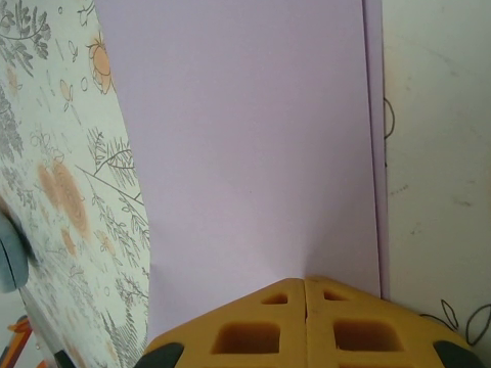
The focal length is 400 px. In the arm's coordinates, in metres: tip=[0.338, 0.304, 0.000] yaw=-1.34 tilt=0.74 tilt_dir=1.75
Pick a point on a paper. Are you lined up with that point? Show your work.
Paper: at (231, 9)
Where the gripper would land if lowered vertically: (310, 297)
Offset right in the picture ≈ -0.020 m
Offset up in the picture ≈ 0.063 m
Picture right, in the arm's axes = (cos(yaw), sin(yaw)) = (cos(-1.34), sin(-1.34)) = (0.229, -0.973)
Picture up, in the arm's axes = (-sin(yaw), cos(yaw)) = (0.973, 0.229)
Move = offset right × picture right + offset up × picture up = -0.020 × (0.229, -0.973) + 0.063 × (0.973, 0.229) = (0.057, 0.034) m
Target = tip + move = (0.338, 0.304) + (0.057, 0.034) = (0.395, 0.338) m
Distance to move = √(0.057² + 0.034²) = 0.066 m
Lined up (within 0.02 m)? 0.066 ≥ 0.02, so no
